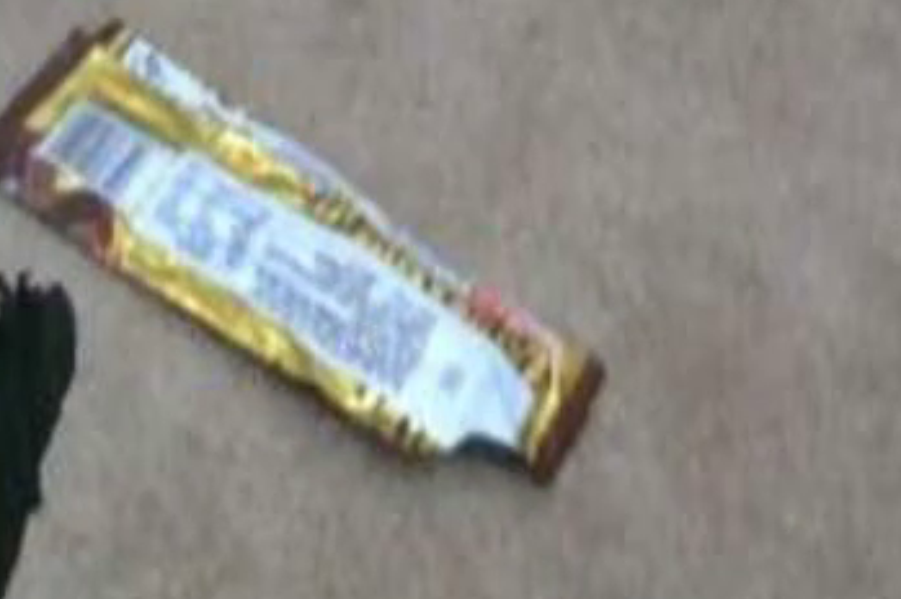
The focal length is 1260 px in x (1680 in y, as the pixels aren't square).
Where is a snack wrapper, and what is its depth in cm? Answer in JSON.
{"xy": [187, 194], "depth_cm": 41.7}
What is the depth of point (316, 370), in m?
0.391
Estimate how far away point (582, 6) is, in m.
0.543
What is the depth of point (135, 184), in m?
0.416
